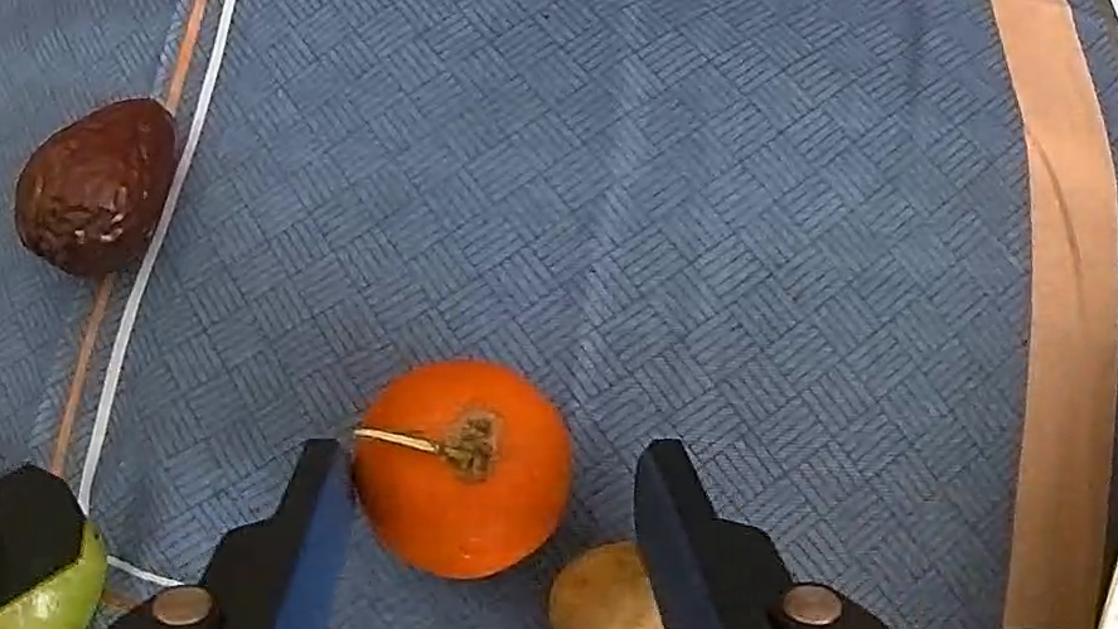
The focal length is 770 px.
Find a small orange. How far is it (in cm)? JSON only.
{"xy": [465, 455], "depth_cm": 11.0}
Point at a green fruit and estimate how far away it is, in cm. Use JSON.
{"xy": [52, 615], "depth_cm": 11.4}
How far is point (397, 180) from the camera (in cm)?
15.7
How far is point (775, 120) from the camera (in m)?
0.148
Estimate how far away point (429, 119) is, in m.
0.160
